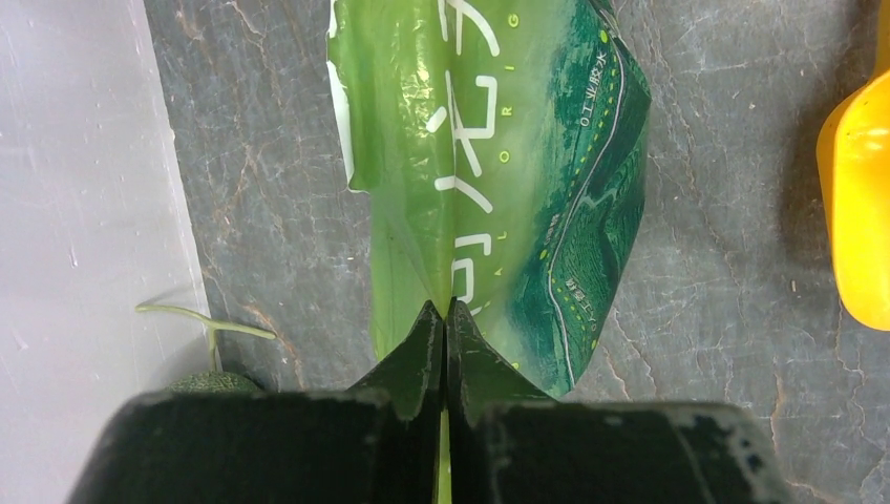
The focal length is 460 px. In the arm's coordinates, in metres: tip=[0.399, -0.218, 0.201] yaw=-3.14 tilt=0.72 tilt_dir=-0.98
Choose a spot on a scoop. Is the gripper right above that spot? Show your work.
Scoop: pixel (854, 135)
Where the gripper would land: (469, 290)
Gap right in the image ≈ 0.140 m
Gap up in the image ≈ 0.053 m
Image right, in the arm's axes = (cos(yaw), sin(yaw)) = (cos(-3.14), sin(-3.14)) = (-1.000, -0.002)
Image up, in the arm's axes = (-sin(yaw), cos(yaw)) = (0.002, -1.000)
Move = gap right × image right + gap up × image up = 0.140 × (-1.000, -0.002) + 0.053 × (0.002, -1.000) = (-0.140, -0.053) m
Goal = tip + move = (0.399, -0.218) + (-0.140, -0.053) = (0.259, -0.271) m
Length of the move = √((-0.140)² + (-0.053)²) = 0.150 m
Lined up (within 0.02 m)? 0.150 ≥ 0.02, so no
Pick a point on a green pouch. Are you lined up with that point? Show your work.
Green pouch: pixel (489, 89)
Where the gripper would land: (469, 290)
Gap right in the image ≈ 0.005 m
Gap up in the image ≈ 0.069 m
Image right, in the arm's axes = (cos(yaw), sin(yaw)) = (cos(-3.14), sin(-3.14)) = (-1.000, -0.002)
Image up, in the arm's axes = (-sin(yaw), cos(yaw)) = (0.002, -1.000)
Move = gap right × image right + gap up × image up = 0.005 × (-1.000, -0.002) + 0.069 × (0.002, -1.000) = (-0.005, -0.069) m
Goal = tip + move = (0.399, -0.218) + (-0.005, -0.069) = (0.394, -0.287) m
Length of the move = √((-0.005)² + (-0.069)²) = 0.069 m
Lined up (within 0.02 m)? 0.069 ≥ 0.02, so no
